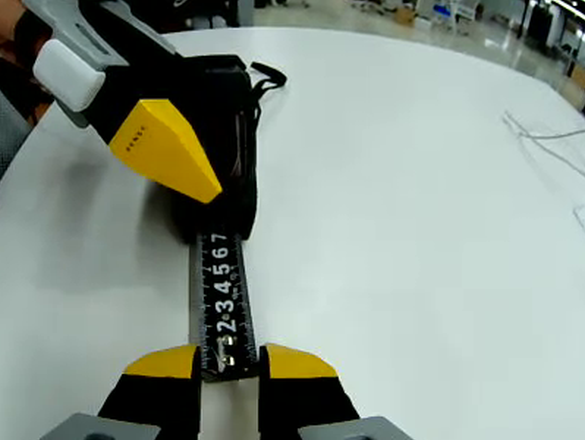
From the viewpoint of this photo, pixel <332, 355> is 0.14 metres away.
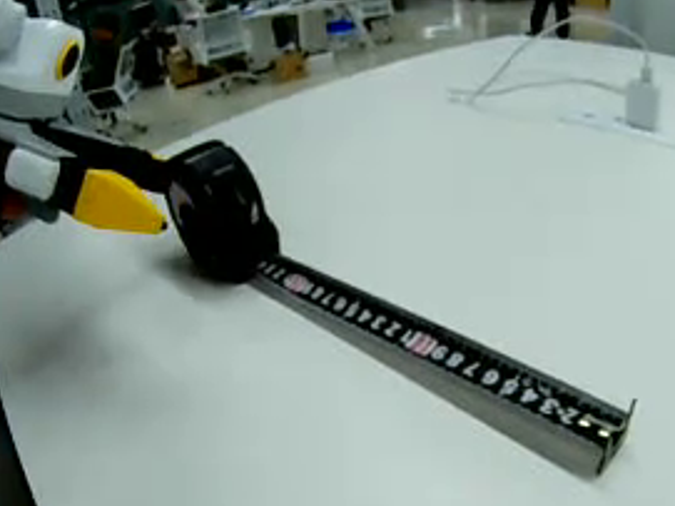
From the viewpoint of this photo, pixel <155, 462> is 0.21 metres away.
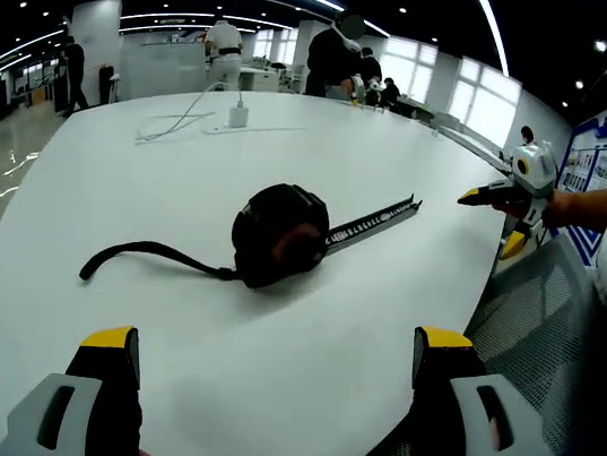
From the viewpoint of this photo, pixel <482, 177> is 0.86 metres away.
